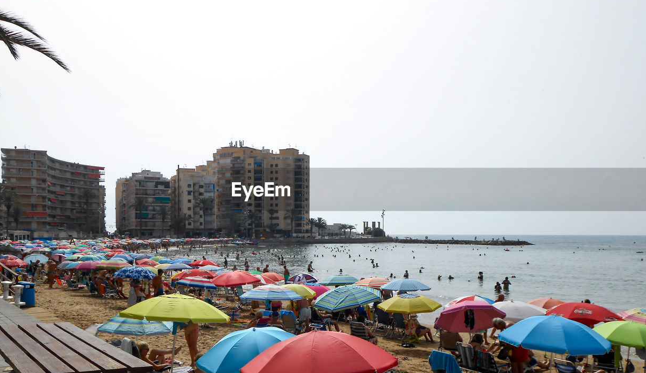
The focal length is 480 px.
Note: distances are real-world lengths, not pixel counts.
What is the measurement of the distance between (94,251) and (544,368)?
33181mm

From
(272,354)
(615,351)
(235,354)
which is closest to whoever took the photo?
(272,354)

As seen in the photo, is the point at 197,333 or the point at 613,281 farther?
the point at 613,281

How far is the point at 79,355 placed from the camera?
445cm

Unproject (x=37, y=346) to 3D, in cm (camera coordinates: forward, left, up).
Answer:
(471, 281, -157)

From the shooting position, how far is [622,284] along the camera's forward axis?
45670mm

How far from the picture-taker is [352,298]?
1321 centimetres

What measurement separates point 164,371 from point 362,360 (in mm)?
5032

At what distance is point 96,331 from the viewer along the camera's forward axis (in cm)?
848

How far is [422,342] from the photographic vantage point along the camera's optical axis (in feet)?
48.4

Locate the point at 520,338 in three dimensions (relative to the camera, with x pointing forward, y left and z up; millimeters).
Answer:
(7824, -3203, -2466)

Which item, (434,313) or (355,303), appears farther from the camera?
(434,313)

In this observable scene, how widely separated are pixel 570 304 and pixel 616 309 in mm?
22772

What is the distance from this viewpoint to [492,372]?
28.8 feet

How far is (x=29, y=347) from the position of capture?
15.2 feet

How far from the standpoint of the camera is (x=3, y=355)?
14.5 feet

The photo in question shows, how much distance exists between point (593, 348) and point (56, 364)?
7.33 metres

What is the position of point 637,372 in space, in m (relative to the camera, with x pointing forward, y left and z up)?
(12.18, -7.92, -4.67)

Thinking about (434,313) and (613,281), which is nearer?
(434,313)

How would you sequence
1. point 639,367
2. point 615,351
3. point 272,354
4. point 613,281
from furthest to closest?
point 613,281, point 639,367, point 615,351, point 272,354

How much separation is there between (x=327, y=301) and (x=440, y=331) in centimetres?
311

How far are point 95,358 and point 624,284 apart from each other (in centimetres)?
5193

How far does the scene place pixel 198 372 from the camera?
302 inches
